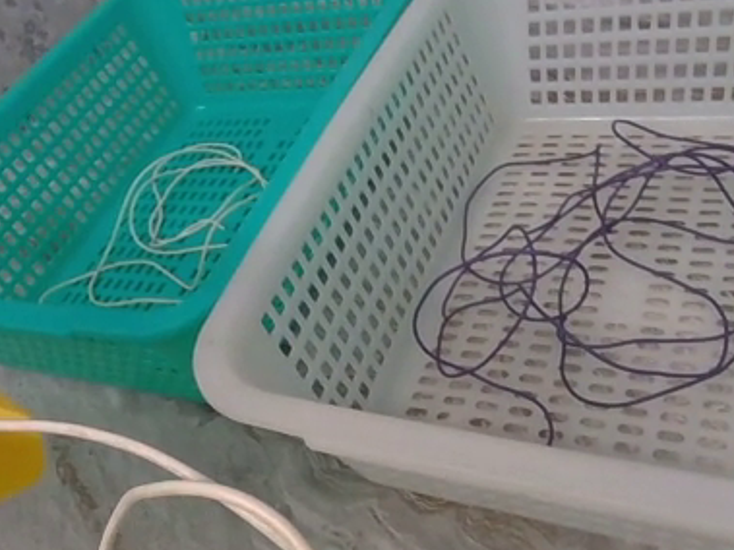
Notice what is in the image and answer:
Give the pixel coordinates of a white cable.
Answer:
[121, 512]

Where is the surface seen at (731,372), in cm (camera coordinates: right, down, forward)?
(15.8, 4.3, 33.4)

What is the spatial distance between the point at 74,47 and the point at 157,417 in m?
0.29

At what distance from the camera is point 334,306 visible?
13.45 inches

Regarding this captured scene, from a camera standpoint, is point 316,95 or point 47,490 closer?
point 47,490

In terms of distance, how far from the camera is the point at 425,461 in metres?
0.22

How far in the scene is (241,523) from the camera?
34.2cm

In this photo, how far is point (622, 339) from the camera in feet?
1.18

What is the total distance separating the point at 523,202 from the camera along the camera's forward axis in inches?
17.63

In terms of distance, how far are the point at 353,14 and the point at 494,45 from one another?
11.7 centimetres

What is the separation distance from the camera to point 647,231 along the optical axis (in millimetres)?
407

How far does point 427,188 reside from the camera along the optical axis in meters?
0.42

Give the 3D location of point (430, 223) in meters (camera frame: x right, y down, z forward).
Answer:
(0.034, -0.027, 0.419)

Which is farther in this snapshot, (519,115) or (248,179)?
(248,179)

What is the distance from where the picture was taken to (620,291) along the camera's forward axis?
381mm

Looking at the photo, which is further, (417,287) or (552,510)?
(417,287)

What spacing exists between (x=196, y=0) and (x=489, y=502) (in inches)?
17.83

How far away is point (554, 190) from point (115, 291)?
0.28m
